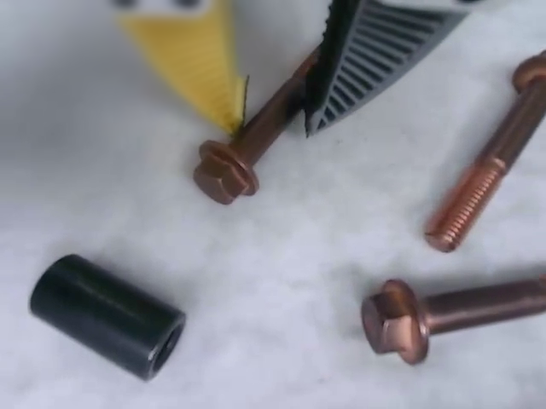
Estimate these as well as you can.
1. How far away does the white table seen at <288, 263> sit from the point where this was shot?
0.107 m
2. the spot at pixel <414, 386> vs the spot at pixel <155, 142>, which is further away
the spot at pixel <155, 142>
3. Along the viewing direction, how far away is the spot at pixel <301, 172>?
0.117 m
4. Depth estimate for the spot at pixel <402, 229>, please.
0.111 m
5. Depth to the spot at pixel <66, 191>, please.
0.113 m
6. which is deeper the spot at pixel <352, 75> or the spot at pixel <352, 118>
the spot at pixel <352, 118>
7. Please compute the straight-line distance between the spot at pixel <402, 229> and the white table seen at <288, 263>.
0.034 m
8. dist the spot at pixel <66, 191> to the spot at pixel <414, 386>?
0.109 m
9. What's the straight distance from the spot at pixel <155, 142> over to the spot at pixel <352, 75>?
0.063 m
